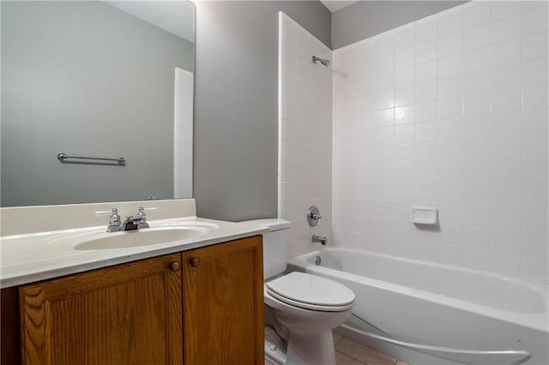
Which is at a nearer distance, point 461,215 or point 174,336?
point 174,336

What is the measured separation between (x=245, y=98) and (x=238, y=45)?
33 centimetres

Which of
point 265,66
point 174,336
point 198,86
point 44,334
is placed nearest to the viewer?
point 44,334

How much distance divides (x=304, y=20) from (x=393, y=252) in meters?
2.02

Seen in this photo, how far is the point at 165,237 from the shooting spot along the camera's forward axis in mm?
1090

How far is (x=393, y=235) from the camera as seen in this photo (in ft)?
6.86

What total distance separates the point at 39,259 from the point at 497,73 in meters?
2.43

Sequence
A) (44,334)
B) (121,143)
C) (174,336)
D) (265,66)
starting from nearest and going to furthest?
(44,334)
(174,336)
(121,143)
(265,66)

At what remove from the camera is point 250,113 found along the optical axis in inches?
67.1

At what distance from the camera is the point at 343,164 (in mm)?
2365

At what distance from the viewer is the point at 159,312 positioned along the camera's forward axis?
0.72 metres

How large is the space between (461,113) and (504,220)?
0.76m

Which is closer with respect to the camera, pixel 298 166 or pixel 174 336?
pixel 174 336

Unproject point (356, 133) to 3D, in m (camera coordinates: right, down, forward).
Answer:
(0.72, -0.44, 2.29)

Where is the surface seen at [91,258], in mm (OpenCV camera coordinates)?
(-436, 181, 616)

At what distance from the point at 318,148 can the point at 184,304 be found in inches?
68.4

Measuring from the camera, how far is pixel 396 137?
2.08 metres

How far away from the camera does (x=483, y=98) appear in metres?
1.73

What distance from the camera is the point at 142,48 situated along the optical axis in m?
1.24

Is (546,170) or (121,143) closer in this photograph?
(121,143)

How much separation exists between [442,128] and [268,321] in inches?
71.8

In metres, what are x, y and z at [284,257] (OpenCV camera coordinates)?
(0.06, 0.46, 1.59)

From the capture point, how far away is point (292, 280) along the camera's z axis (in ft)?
4.70
